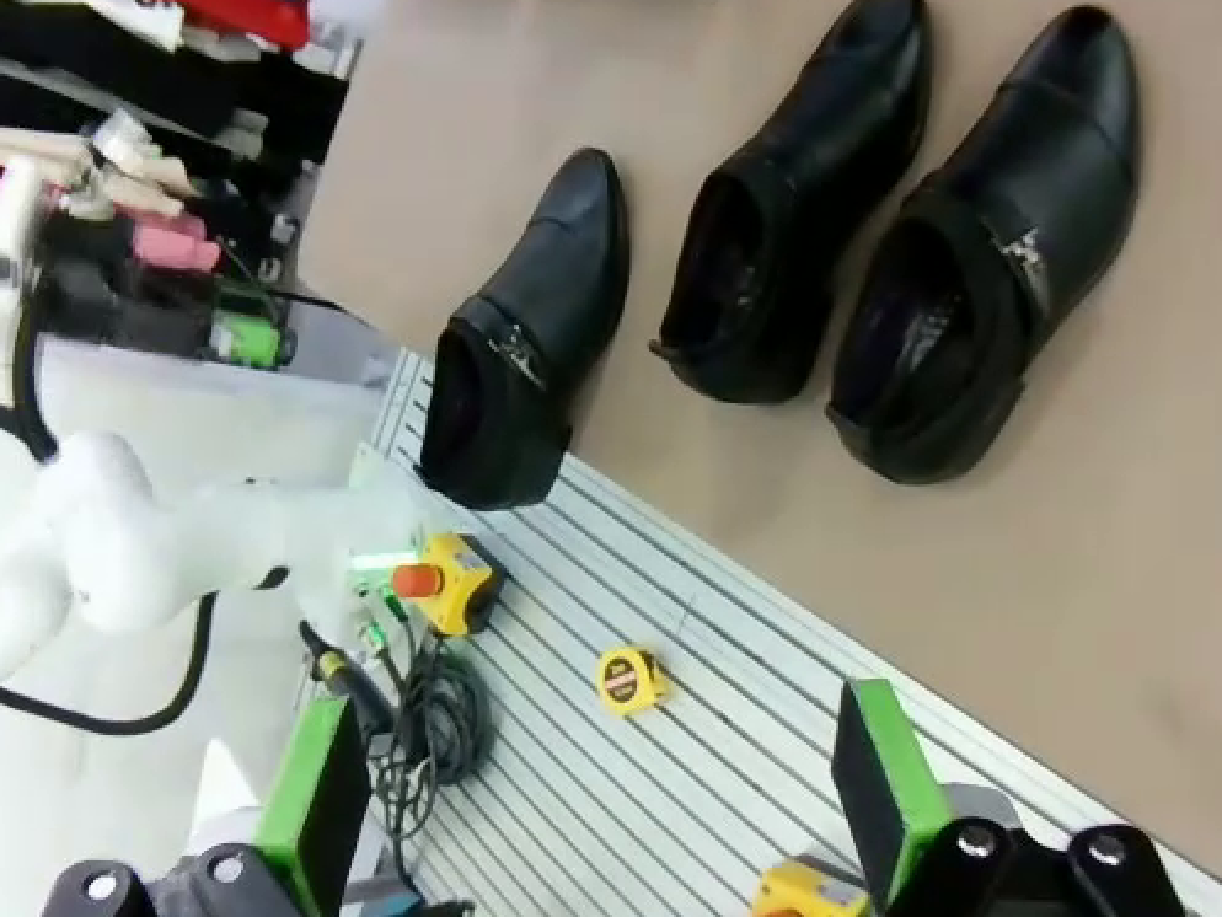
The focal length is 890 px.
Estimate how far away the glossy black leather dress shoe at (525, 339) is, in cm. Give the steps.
Real size ≈ 27.0 cm
Endpoints: (460, 501), (601, 152)
Size in pixels = sqrt((601 - 460)^2 + (501 - 152)^2) = 376 px
Distance = focal length * real size / size in pixels = 890 * 27.0 / 376 = 63.9 cm
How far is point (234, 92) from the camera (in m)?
1.66
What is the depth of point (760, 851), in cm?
66.5
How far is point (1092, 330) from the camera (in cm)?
40.4
